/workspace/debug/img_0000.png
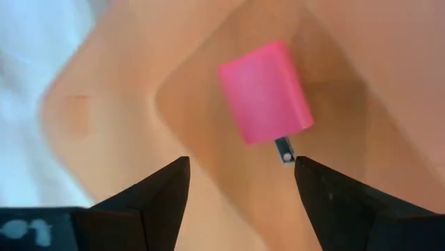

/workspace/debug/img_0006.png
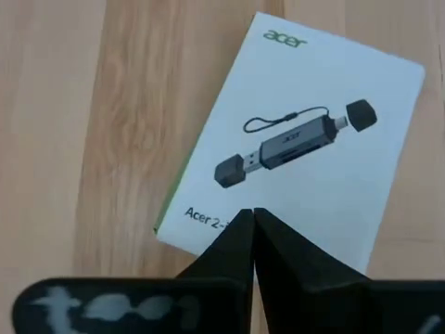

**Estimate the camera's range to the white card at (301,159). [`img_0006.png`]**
5.2 in

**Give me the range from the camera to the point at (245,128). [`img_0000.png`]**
4.2 in

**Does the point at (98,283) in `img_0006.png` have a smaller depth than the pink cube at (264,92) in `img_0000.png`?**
Yep

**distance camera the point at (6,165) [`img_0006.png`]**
6.1 in

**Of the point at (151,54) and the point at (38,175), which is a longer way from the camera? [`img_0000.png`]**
The point at (38,175)

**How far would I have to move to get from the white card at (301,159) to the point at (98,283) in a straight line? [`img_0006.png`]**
4.3 in

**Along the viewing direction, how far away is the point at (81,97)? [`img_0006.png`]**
6.3 in

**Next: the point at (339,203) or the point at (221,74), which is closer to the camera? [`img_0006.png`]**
The point at (339,203)

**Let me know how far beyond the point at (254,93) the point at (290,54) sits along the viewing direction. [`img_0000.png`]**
0.9 in

